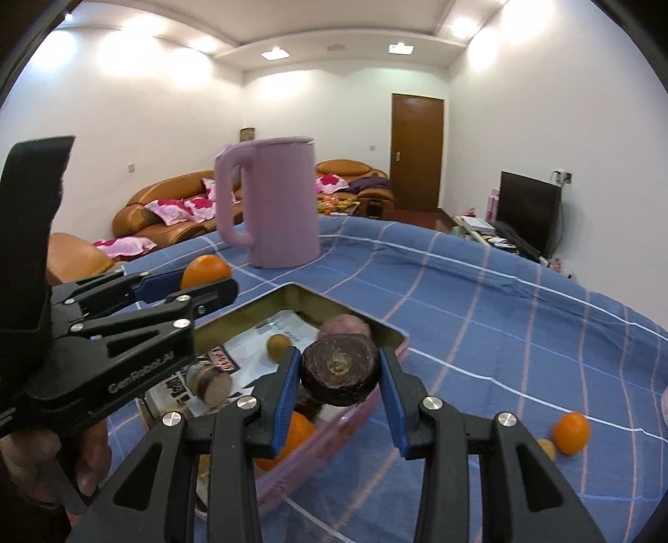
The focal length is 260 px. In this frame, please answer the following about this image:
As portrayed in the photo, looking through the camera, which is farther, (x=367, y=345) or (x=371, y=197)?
(x=371, y=197)

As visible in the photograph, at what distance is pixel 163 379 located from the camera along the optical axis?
0.08 meters

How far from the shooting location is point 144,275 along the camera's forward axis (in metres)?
0.14

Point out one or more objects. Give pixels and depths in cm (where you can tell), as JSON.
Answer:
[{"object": "dark brown round fruit", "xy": [340, 370], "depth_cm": 10.5}, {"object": "blue checked cloth", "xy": [479, 334], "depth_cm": 26.8}, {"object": "metal tin", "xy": [300, 294], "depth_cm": 28.2}, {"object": "small yellowish fruit", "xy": [545, 449]}]

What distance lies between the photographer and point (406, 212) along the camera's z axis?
4.13m

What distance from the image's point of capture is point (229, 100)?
318.4cm

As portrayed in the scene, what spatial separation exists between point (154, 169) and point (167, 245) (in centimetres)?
139.4

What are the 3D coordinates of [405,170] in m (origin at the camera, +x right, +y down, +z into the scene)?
(1.149, -1.963, 3.885)

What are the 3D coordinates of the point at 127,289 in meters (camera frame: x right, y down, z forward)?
(-0.139, 0.001, 0.129)

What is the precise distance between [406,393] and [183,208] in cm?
255.2

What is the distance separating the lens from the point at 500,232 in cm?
168.2

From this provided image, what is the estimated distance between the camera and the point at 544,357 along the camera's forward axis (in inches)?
8.73

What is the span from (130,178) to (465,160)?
4052 mm

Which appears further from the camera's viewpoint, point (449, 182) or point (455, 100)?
point (449, 182)

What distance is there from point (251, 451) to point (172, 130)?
3.60 m

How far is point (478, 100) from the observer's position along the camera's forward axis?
2.08 metres

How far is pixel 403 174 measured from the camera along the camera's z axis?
12.869 feet
